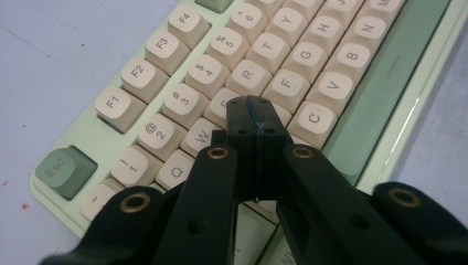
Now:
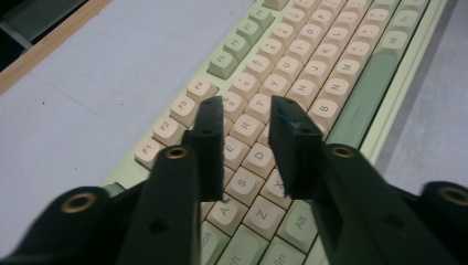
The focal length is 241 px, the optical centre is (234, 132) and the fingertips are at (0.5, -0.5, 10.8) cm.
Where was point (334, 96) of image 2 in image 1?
[367, 40]
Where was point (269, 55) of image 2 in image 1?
out of view
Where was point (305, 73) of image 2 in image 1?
[327, 7]
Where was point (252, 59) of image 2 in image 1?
out of view
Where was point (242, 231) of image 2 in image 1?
[241, 212]
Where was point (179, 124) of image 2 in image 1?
[157, 69]
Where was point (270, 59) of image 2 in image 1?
out of view
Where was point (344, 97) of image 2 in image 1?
[378, 43]
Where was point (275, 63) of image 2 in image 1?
out of view
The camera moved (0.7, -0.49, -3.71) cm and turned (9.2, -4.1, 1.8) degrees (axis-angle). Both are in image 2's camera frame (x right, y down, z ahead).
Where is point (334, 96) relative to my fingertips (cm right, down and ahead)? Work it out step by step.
Match in image 1: (367, 40)
Lens distortion: small
Corrected for the turn = (367, 40) rotated by (-9.2, 4.1, -1.8) degrees = (381, 75)
Parallax in x = 381 - 334 = 47 px
Pixels from centre = 381 - 234 = 147 px
Depth = (focal length × move right - pixels from centre × move ahead) / parallax = (241 × 0.7 - 147 × (-3.71)) / 47 = (168.7 - (-545.37)) / 47 = 714.07 / 47 = 15.2 cm
Right of the camera = (x - centre x) × depth / focal length = (334 - 234) × 15.2 / 241 = 6.3 cm
Down from the camera = (y - centre y) × depth / focal length = (96 - 132) × 15.2 / 241 = -2.3 cm
From the fingertips = (right, down, depth) - fingertips = (6.3, -2.3, 15.2) - (0.5, -0.5, 10.8) = (5.8, -1.8, 4.4) cm
Would closing now pinch that exact spot? no
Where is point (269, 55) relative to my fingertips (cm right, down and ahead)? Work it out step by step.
Match in image 1: out of view, so can't triangulate
Depth ≈ 17.9 cm
Right of the camera = (x - centre x) × depth / focal length = (269 - 234) × 17.9 / 241 = 2.6 cm
Down from the camera = (y - centre y) × depth / focal length = (55 - 132) × 17.9 / 241 = -5.7 cm
From the fingertips = (right, down, depth) - fingertips = (2.6, -5.7, 17.9) - (0.5, -0.5, 10.8) = (2.1, -5.2, 7.1) cm
Would closing now pinch that exact spot? no
